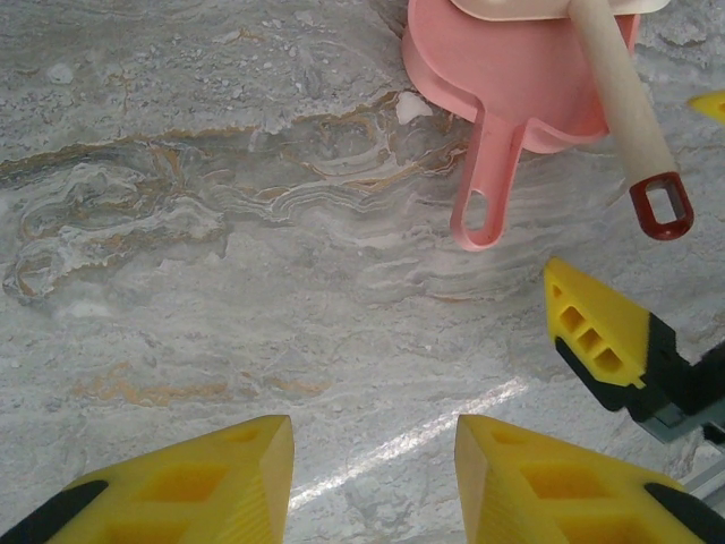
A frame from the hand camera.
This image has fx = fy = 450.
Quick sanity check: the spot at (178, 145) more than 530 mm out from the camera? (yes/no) no
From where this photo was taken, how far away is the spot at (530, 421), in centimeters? I'd say 27.1 cm.
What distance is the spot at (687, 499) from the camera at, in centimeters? 5.7 cm, roughly.
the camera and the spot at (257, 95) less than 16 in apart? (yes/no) yes
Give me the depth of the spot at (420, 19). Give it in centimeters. I'd estimate 25.5 cm.
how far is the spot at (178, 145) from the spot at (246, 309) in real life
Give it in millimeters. 91 mm or so.
